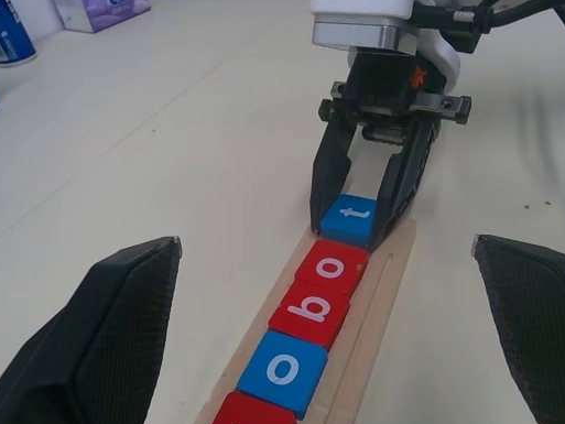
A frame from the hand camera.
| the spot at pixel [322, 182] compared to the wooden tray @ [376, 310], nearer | The wooden tray @ [376, 310]. |
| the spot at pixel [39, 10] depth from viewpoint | 742 millimeters. |
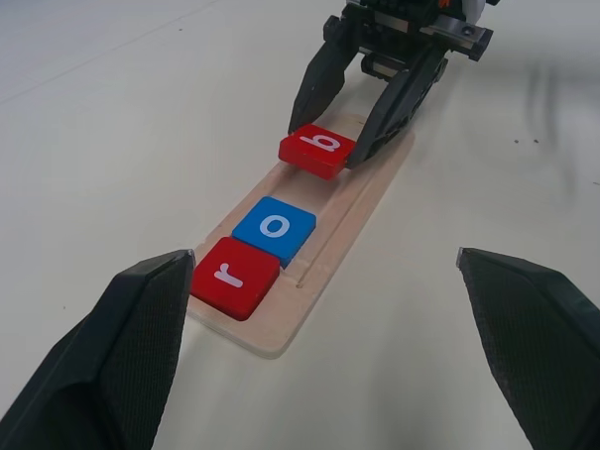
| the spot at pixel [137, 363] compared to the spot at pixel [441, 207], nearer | The spot at pixel [137, 363]. |
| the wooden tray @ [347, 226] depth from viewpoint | 198 millimeters. |
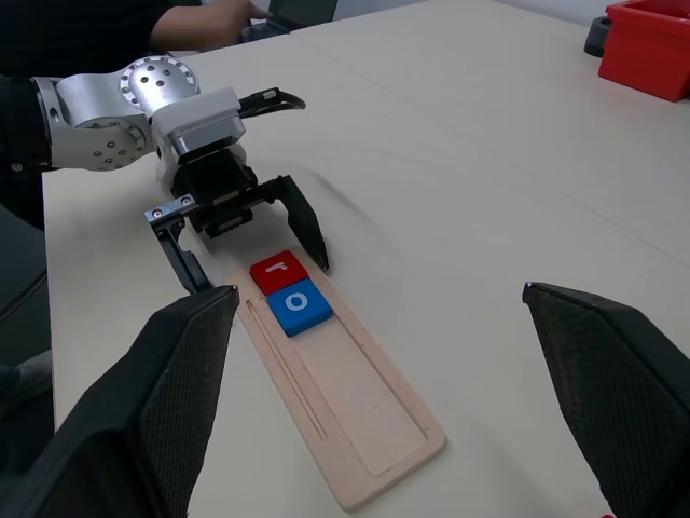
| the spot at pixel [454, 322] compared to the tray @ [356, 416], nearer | The tray @ [356, 416]. |
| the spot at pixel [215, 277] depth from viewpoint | 298 millimeters. |
